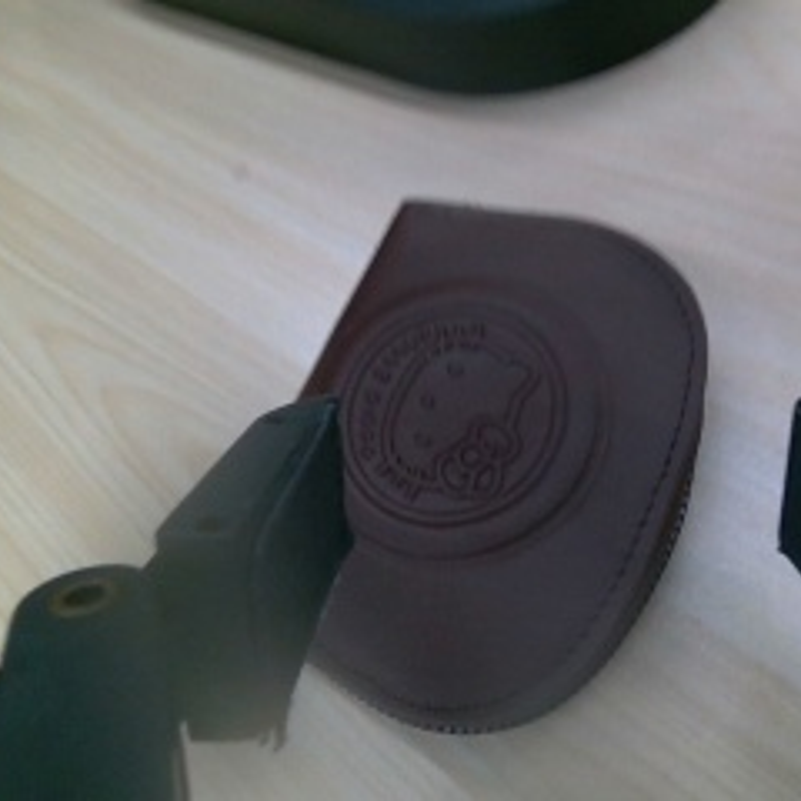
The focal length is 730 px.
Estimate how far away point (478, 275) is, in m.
0.16
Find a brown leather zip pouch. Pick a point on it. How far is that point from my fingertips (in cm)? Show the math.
Where the fingertips would meet: at (556, 455), depth ≈ 11.2 cm
Brown leather zip pouch: at (512, 365), depth ≈ 15.0 cm
Forward = object depth − fingertip depth = 15.0 − 11.2 = 3.8 cm
Right of the fingertips ≈ -0.6 cm
Down from the fingertips ≈ -1.6 cm
Total distance = √(forward² + right² + down²) = √(3.8² + (-0.6)² + (-1.6)²) = 4.2 cm
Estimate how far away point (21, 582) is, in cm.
19.5
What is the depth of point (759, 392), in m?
0.16
